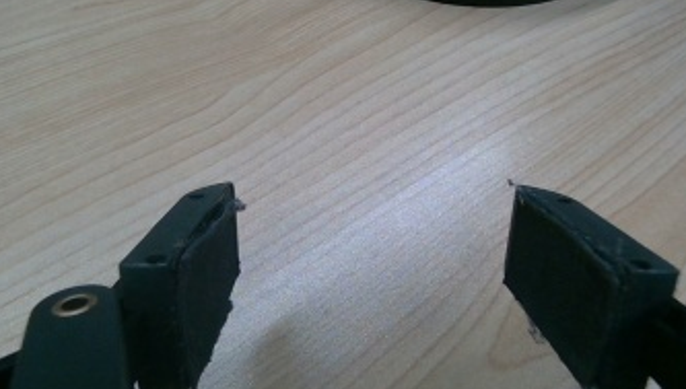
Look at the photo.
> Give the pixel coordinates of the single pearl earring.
No single pearl earring in view.
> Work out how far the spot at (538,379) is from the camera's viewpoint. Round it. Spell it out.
Eleven centimetres.
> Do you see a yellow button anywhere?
Nope.
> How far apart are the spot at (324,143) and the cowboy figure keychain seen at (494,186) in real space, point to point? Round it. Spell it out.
No cowboy figure keychain visible.
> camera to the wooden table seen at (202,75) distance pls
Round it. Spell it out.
Eighteen centimetres.
